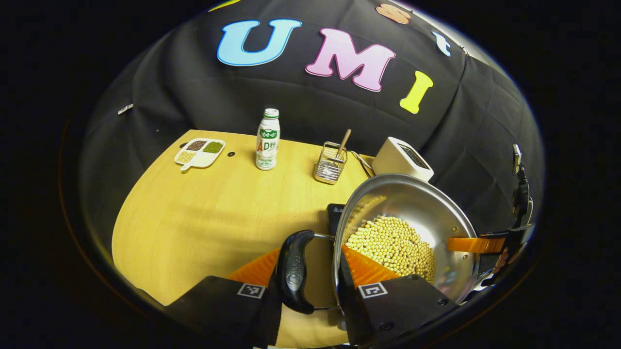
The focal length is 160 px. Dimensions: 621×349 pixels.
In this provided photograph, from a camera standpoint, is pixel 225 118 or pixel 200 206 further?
pixel 225 118

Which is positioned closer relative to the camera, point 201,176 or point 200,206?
point 200,206

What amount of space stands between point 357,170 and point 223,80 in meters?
0.687

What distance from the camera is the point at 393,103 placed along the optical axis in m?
0.600

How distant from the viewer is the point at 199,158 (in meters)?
0.392

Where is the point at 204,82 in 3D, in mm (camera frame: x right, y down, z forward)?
(-437, -449, 405)

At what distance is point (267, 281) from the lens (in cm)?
7.4

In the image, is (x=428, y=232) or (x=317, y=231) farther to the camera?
(x=317, y=231)

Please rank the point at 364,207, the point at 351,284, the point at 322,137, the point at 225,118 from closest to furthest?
the point at 351,284 → the point at 364,207 → the point at 225,118 → the point at 322,137

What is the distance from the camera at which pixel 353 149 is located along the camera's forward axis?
790 mm

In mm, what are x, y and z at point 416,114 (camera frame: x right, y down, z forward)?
(587, -396, 641)

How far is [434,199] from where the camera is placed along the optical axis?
8.43 inches

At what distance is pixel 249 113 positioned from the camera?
57.8cm

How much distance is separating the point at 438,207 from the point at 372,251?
0.165 m

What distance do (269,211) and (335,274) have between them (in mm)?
282

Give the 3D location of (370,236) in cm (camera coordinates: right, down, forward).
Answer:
(8.8, 9.7, 20.0)

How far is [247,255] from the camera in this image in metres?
0.247

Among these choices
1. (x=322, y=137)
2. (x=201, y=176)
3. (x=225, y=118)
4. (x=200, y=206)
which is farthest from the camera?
(x=322, y=137)

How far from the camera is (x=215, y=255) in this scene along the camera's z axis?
0.728ft

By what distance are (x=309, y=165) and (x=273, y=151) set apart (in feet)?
0.492

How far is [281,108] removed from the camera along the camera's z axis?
59.5 cm

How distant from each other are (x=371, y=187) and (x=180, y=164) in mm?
534

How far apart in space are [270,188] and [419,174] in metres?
0.425
